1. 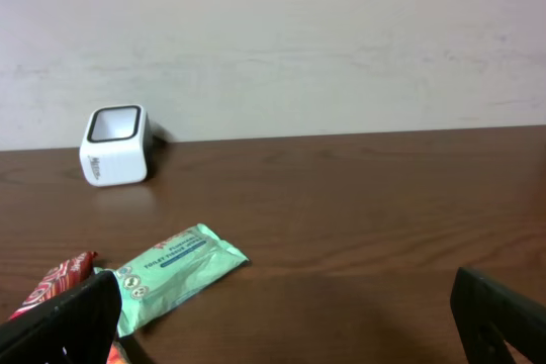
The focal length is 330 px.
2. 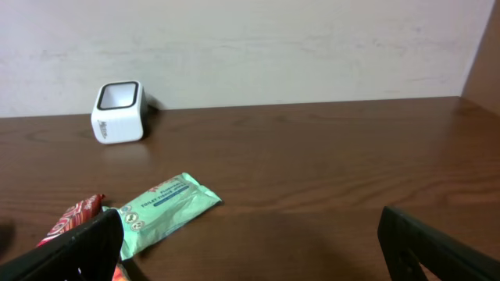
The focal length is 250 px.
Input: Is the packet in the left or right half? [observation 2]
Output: Left.
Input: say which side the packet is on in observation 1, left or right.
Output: Left.
